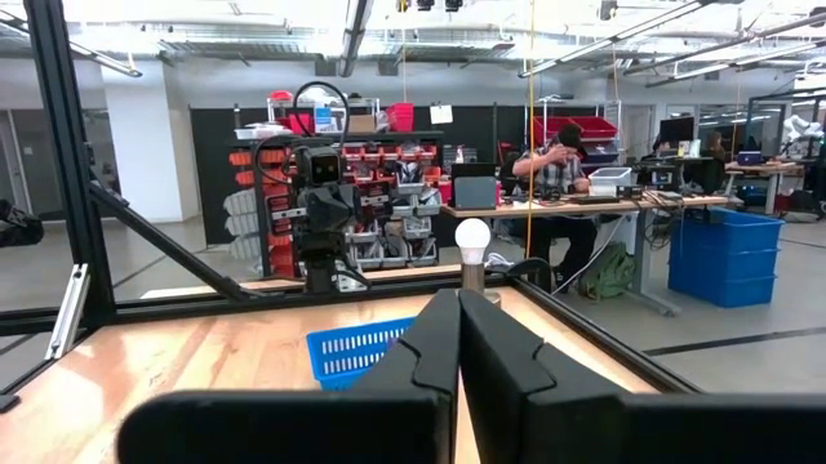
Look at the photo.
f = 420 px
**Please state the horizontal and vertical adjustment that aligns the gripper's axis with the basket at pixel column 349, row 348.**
The gripper should go 9.3 centimetres left and 25.4 centimetres down.

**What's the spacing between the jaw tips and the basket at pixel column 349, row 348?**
Distance is 42.6 centimetres.

